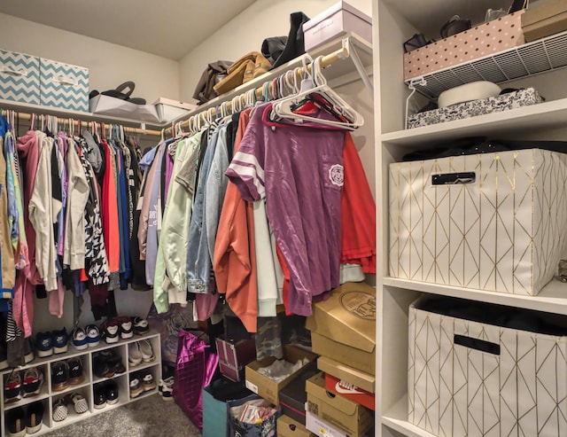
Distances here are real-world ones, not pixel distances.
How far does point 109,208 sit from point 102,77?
4.09ft

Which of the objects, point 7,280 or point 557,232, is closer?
point 557,232

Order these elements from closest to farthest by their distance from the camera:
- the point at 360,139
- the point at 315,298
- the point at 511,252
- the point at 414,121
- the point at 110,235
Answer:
the point at 511,252, the point at 414,121, the point at 315,298, the point at 360,139, the point at 110,235

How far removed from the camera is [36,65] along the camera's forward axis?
6.26ft

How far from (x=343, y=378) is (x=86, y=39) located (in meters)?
2.76

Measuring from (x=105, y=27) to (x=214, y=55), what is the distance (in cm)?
74

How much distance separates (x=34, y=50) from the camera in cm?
226

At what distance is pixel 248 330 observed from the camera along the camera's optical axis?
1077 millimetres

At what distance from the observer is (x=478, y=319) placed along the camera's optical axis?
845 millimetres

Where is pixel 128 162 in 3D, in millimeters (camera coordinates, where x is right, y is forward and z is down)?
(-913, 2000, -328)

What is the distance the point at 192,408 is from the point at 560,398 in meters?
1.82

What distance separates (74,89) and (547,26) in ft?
7.39

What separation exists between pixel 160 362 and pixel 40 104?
178 cm

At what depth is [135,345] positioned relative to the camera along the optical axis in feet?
7.67

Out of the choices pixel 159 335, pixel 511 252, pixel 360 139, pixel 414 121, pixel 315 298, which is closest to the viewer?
pixel 511 252

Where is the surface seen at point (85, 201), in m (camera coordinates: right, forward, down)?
(-1.02, 1.75, -0.09)

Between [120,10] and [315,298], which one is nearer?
[315,298]

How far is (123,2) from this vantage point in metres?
2.03

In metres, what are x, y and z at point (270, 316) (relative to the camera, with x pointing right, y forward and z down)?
(-0.04, 1.10, 0.31)

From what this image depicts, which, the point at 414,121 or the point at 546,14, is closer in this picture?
the point at 546,14

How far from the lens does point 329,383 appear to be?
1156mm

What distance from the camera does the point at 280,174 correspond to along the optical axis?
1110 mm

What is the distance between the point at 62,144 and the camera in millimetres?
1767
